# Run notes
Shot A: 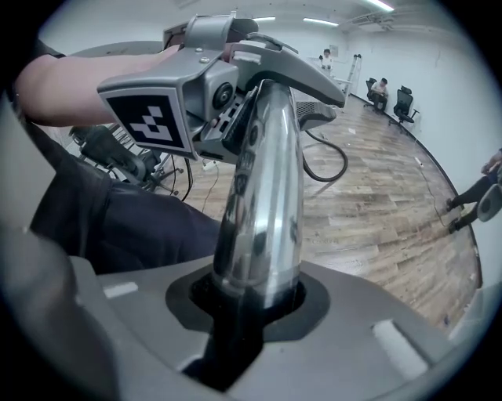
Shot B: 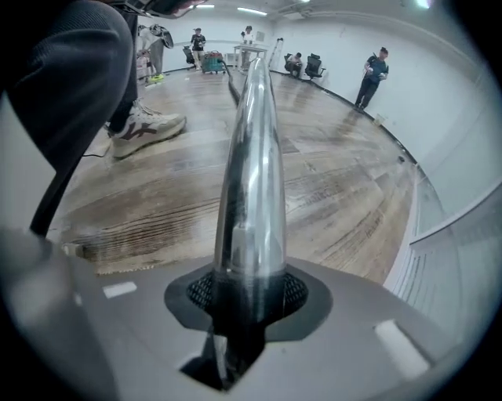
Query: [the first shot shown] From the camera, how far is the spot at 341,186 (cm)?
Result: 100.6cm
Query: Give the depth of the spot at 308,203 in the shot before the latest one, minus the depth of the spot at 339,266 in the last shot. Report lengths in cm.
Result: 77.5cm
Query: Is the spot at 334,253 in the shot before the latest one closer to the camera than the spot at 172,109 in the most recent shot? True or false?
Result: false
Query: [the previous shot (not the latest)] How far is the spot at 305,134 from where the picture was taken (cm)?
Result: 159.0cm
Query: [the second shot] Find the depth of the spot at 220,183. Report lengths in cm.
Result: 26.7cm
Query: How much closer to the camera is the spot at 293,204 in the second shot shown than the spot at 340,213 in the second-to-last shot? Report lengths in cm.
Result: 60.2cm
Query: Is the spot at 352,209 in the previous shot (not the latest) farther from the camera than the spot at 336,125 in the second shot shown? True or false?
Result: true
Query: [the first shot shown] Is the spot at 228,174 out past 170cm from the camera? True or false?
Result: false
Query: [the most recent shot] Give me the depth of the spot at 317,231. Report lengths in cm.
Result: 23.6cm
